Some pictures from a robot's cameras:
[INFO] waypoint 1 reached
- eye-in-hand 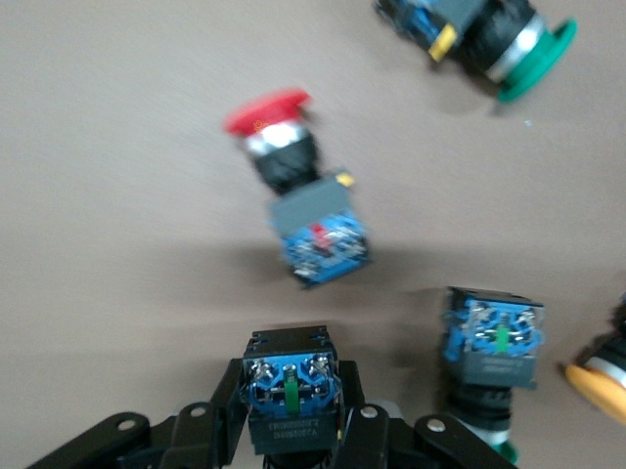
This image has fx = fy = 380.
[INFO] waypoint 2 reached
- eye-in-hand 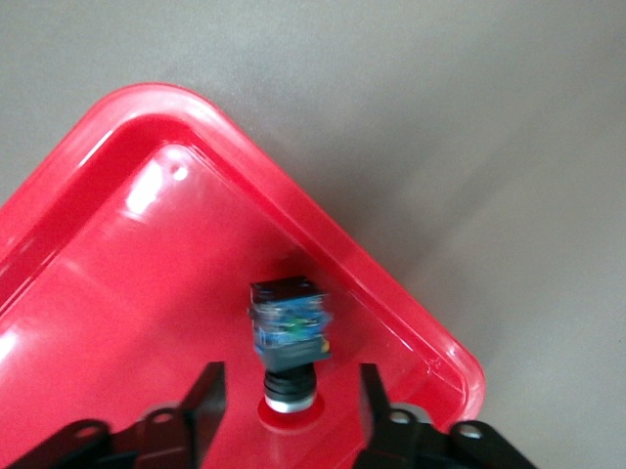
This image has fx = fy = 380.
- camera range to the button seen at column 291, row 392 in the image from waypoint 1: 13 cm.
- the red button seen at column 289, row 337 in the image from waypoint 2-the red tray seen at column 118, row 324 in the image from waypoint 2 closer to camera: The red button.
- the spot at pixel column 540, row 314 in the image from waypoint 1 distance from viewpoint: 17 cm.
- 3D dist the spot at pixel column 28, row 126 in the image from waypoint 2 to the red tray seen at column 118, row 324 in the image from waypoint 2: 11 cm.
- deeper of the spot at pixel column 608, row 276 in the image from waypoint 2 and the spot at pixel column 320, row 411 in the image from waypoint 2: The spot at pixel column 608, row 276 in the image from waypoint 2.
